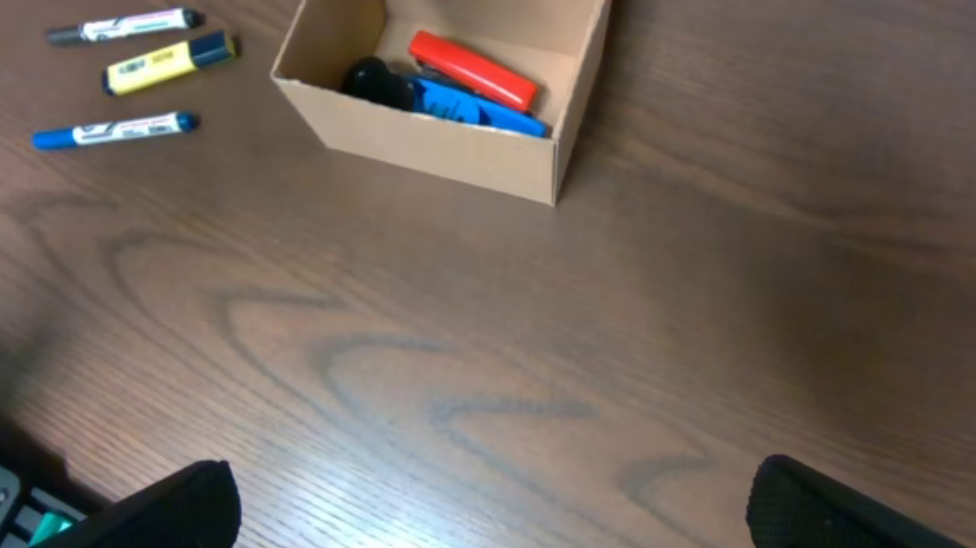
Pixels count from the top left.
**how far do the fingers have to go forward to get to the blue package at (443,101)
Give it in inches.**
14.2 in

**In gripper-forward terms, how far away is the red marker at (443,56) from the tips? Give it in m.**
0.369 m

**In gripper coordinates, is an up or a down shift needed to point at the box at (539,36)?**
up

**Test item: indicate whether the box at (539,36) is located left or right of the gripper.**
right

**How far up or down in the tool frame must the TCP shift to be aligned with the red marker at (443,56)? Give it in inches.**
up 2.7 in

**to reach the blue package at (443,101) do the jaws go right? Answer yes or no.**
no

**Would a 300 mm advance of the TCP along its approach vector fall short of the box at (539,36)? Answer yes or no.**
yes

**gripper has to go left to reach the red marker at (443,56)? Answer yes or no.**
yes

